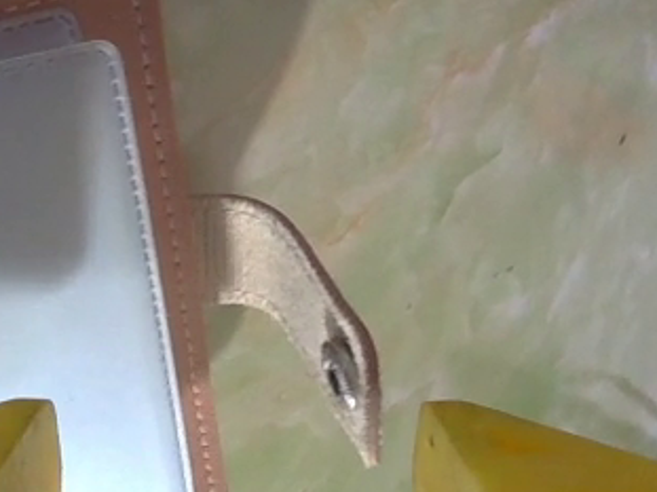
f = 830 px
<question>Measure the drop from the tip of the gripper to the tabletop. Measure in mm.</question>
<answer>47</answer>
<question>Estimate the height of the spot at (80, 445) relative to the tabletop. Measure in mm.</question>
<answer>19</answer>
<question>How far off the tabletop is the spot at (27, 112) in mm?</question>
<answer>17</answer>
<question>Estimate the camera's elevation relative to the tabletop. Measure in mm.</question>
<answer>109</answer>
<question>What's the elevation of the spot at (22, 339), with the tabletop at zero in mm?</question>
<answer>17</answer>
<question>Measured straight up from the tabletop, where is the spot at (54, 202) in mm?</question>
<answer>17</answer>
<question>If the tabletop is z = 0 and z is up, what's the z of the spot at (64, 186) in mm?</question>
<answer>17</answer>
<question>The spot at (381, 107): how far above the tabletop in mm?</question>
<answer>0</answer>
